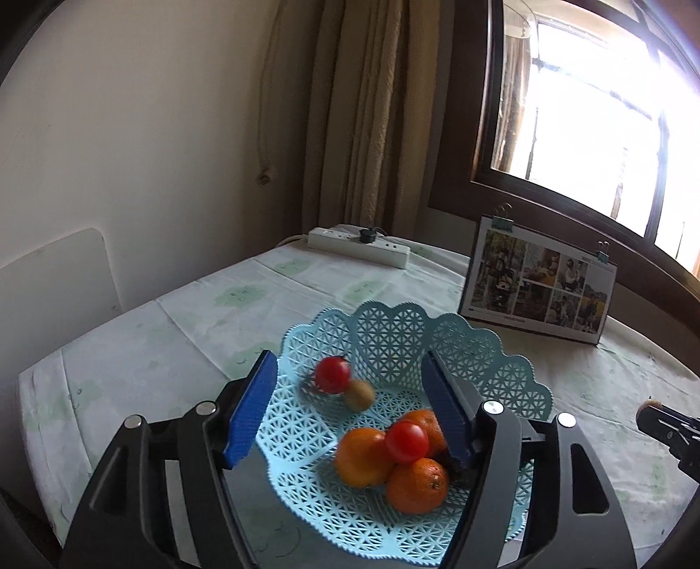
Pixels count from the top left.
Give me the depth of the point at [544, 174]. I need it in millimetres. Around 704 mm.
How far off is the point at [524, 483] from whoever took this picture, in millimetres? Around 108 mm.
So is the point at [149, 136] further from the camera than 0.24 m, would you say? Yes.
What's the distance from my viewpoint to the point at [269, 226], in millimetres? Around 786 mm.
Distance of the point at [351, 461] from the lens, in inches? Around 5.3 in.
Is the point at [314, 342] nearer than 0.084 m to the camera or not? No.
